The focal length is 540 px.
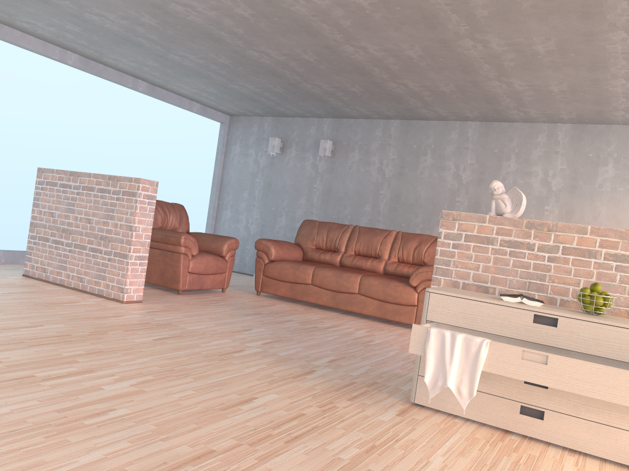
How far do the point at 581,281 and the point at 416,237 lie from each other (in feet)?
10.8

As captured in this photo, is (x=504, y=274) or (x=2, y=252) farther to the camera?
(x=2, y=252)

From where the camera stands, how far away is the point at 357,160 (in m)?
7.62

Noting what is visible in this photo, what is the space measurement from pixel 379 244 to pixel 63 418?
4.60 meters

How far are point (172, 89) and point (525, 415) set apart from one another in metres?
6.40

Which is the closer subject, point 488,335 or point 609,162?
point 488,335

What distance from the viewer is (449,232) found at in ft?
10.6

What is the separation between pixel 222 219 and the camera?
8732 millimetres

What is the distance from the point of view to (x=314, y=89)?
21.0 ft

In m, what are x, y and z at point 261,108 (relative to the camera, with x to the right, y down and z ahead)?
(-0.76, -1.84, 7.85)

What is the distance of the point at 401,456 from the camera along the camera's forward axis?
213cm

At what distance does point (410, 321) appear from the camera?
5295 mm

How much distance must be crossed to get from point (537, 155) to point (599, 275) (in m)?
3.98

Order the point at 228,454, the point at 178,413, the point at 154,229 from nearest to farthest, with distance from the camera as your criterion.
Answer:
1. the point at 228,454
2. the point at 178,413
3. the point at 154,229

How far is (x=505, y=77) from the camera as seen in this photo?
5.01 m

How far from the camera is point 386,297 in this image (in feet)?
17.8

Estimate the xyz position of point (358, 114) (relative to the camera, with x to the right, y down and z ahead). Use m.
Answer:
(0.59, -1.64, 7.37)

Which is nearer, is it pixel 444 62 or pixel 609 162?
pixel 444 62

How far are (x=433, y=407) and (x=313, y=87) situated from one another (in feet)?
14.5

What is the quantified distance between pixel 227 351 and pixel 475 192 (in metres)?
4.42

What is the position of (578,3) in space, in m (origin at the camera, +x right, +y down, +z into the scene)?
(1.65, -1.45, 3.41)

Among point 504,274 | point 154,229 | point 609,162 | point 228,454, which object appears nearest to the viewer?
point 228,454

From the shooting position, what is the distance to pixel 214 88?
23.2 feet
